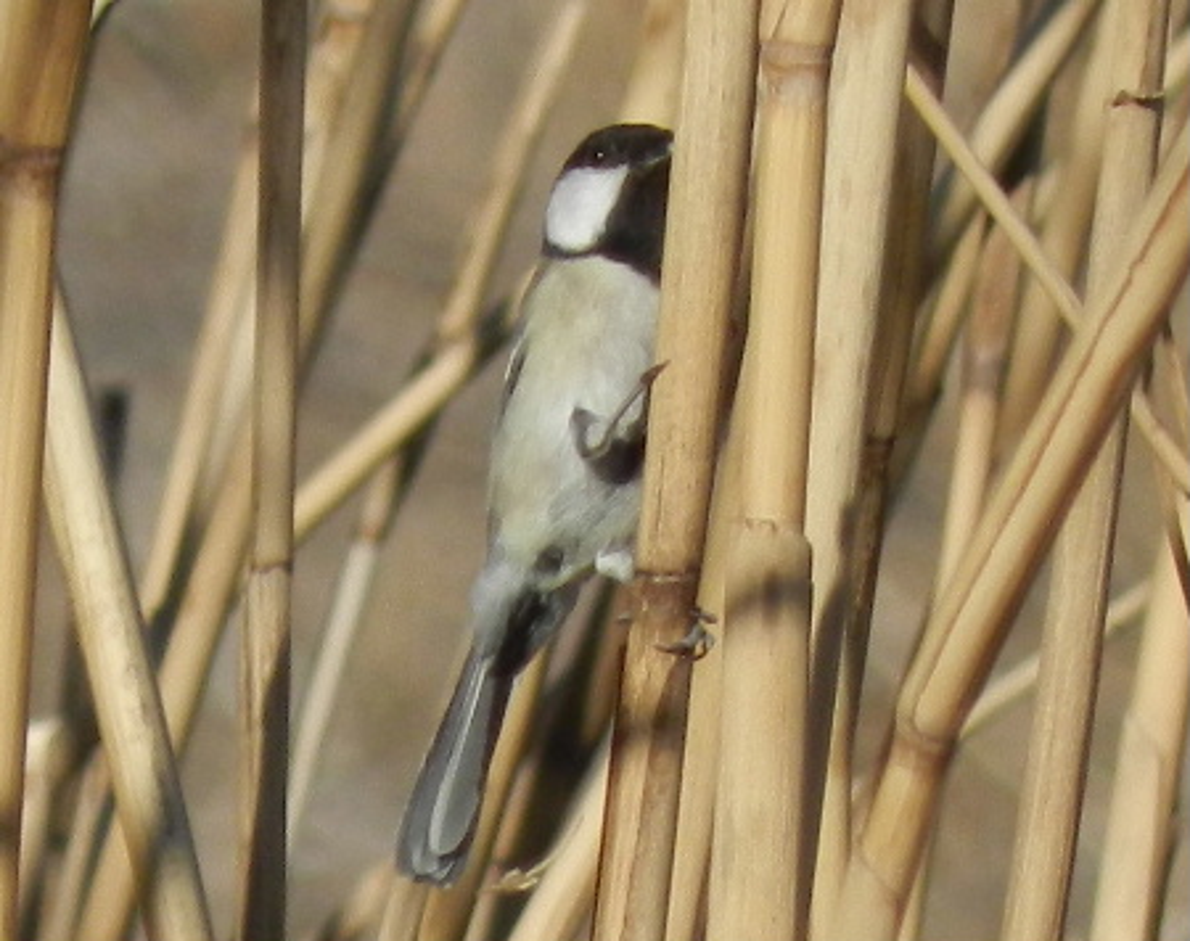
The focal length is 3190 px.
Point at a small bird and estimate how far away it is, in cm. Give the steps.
Pixel: (556, 463)
Edges: (440, 881), (646, 125)
Span in pixels = √((646 − 440)² + (881 − 125)²) = 784 px
Real span ≈ 14.0 cm
Distance = focal length × real span ÷ span in pixels = 3190 × 14.0 ÷ 784 = 57.0 cm
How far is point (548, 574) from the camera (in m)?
0.58
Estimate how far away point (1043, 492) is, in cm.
39.3
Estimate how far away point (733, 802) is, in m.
0.40
